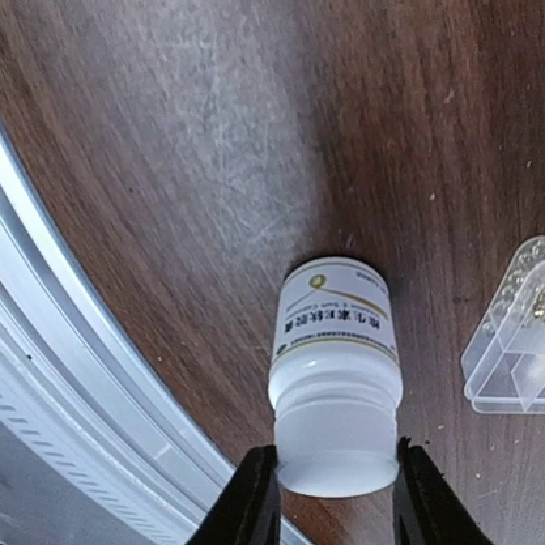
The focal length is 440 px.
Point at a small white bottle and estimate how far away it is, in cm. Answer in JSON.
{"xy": [336, 388], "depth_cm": 9.1}
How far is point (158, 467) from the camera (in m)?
0.205
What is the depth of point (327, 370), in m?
0.096
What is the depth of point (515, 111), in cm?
10.6
